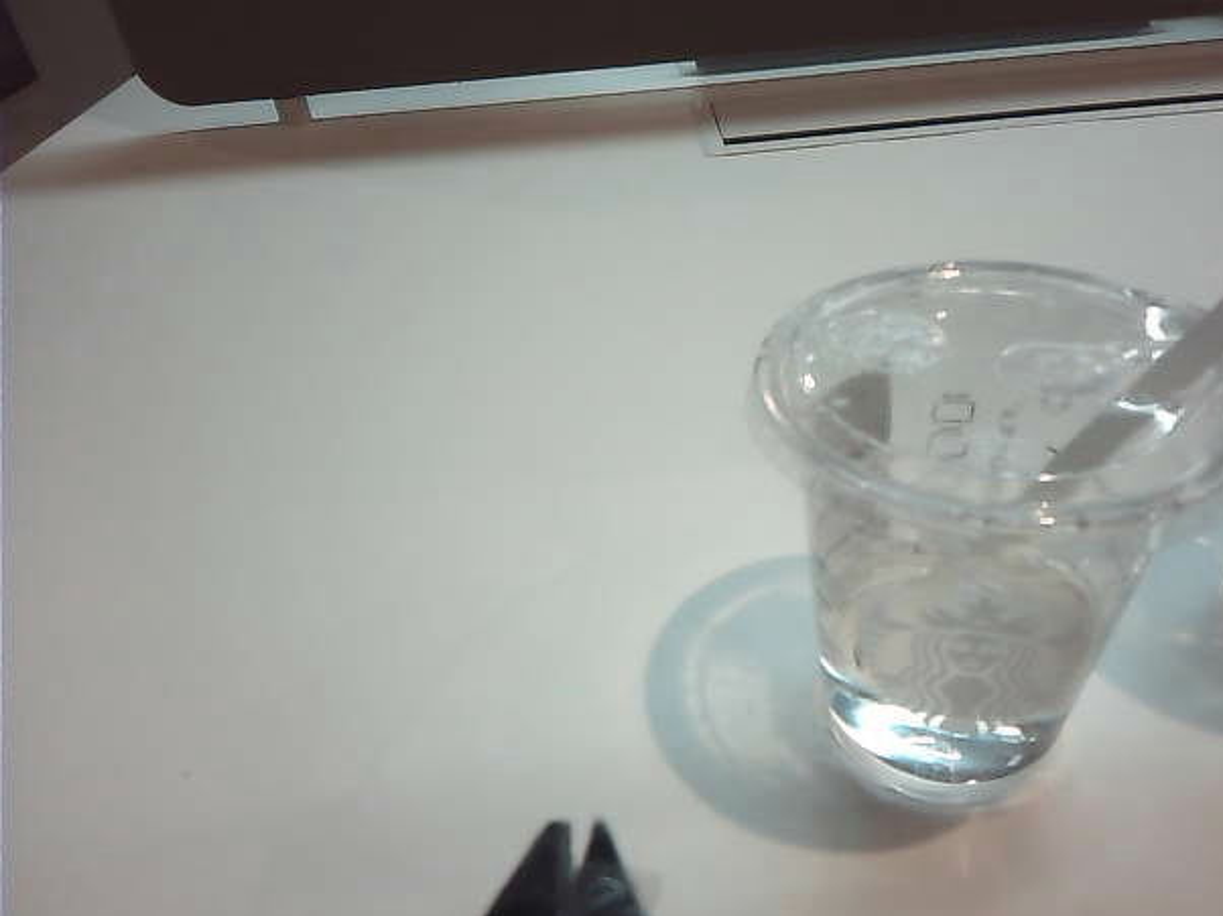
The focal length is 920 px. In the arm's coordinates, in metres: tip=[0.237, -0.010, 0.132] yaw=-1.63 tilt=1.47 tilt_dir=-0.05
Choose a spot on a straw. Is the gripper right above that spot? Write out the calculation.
Straw: at (1201, 358)
Where the gripper would land: below the image
Offset right in the image ~ 0.104 m
Offset up in the image ~ 0.093 m
Image right, in the arm's axes = (cos(yaw), sin(yaw)) = (cos(-1.63), sin(-1.63)) = (-0.059, -0.998)
Image up, in the arm's axes = (-sin(yaw), cos(yaw)) = (0.998, -0.059)
Move = offset right * image right + offset up * image up = 0.104 * (-0.059, -0.998) + 0.093 * (0.998, -0.059) = (0.087, -0.109) m
Target = tip + move = (0.237, -0.010) + (0.087, -0.109) = (0.324, -0.119) m
Length of the move = sqrt(0.087**2 + (-0.109)**2) = 0.139 m
Lined up (within 0.02 m)? 0.139 >= 0.02, so no
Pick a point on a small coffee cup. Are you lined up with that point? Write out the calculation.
Small coffee cup: at (1006, 508)
Where the gripper would land: below the image
Offset right in the image ~ 0.066 m
Offset up in the image ~ 0.073 m
Image right, in the arm's axes = (cos(yaw), sin(yaw)) = (cos(-1.63), sin(-1.63)) = (-0.059, -0.998)
Image up, in the arm's axes = (-sin(yaw), cos(yaw)) = (0.998, -0.059)
Move = offset right * image right + offset up * image up = 0.066 * (-0.059, -0.998) + 0.073 * (0.998, -0.059) = (0.069, -0.070) m
Target = tip + move = (0.237, -0.010) + (0.069, -0.070) = (0.306, -0.080) m
Length of the move = sqrt(0.069**2 + (-0.070)**2) = 0.098 m
Lined up (within 0.02 m)? 0.098 >= 0.02, so no
